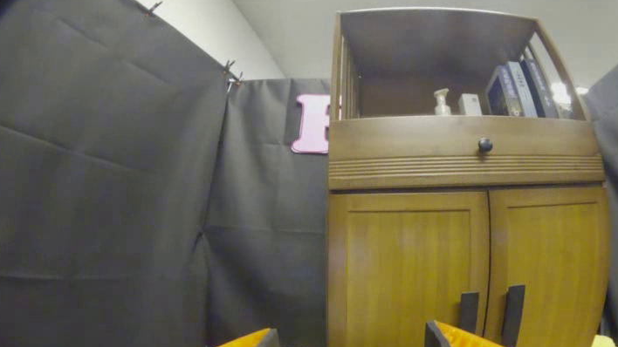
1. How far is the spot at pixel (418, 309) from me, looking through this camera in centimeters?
42.9
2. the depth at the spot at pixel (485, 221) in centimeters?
44.0
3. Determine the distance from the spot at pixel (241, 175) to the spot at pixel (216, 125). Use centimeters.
31.6
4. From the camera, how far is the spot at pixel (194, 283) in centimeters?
91.8
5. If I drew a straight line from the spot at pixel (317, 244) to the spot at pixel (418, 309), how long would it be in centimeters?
63.6
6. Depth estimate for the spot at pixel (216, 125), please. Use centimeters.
125.7
